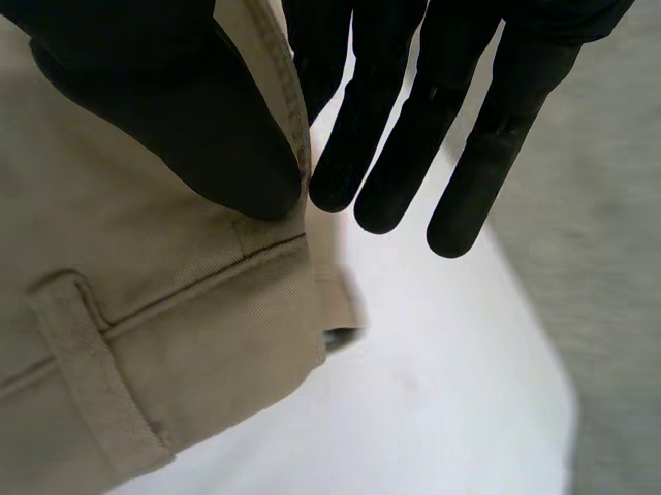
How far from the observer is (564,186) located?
589 mm

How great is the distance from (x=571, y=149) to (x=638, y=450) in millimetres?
466

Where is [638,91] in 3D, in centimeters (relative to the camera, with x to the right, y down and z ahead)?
(39.8, -19.6, 51.5)

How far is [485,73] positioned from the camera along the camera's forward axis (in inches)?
24.22

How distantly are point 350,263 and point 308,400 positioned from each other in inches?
4.86

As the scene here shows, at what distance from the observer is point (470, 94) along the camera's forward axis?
636mm

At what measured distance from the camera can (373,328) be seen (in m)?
0.33

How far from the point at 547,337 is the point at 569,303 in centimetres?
6.6

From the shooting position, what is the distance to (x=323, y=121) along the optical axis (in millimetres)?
407

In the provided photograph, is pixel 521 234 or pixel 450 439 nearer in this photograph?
pixel 450 439

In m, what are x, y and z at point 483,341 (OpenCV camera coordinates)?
(0.175, 0.109, 0.452)

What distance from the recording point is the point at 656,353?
1.865 ft

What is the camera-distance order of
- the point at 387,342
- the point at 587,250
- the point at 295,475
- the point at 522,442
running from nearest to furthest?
the point at 295,475 < the point at 387,342 < the point at 522,442 < the point at 587,250

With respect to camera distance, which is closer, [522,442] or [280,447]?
[280,447]

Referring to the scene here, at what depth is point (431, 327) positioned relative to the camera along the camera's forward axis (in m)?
0.39

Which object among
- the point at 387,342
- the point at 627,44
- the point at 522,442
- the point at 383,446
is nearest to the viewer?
the point at 383,446

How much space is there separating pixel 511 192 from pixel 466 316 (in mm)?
281

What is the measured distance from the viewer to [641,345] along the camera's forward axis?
0.58m

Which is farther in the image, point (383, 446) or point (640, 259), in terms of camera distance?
point (640, 259)

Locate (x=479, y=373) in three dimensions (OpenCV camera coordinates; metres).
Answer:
(0.157, 0.134, 0.417)

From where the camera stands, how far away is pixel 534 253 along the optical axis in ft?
2.08

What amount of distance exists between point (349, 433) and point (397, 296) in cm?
13.8
